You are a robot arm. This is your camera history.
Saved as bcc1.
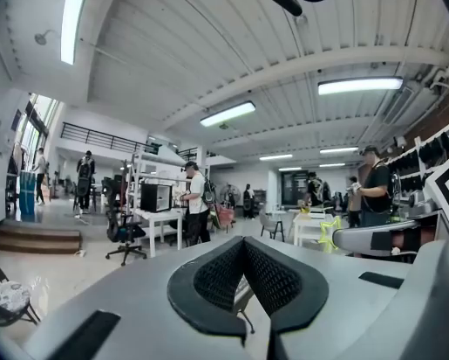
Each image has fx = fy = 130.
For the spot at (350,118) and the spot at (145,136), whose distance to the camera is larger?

the spot at (145,136)

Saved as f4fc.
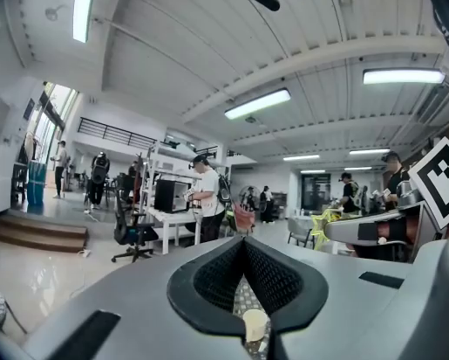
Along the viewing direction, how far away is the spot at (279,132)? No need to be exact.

3.1 meters

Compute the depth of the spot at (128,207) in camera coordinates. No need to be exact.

2.9 meters

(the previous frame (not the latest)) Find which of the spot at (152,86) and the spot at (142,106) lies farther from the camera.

the spot at (142,106)

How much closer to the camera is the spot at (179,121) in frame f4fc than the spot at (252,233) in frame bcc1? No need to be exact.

0.5 meters

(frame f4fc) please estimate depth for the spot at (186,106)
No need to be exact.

2.6 meters

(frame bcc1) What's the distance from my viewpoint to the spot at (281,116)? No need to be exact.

2.5 meters

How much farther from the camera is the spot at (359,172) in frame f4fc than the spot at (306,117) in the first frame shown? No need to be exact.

1.6 meters

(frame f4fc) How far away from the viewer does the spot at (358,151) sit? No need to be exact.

2.6 meters

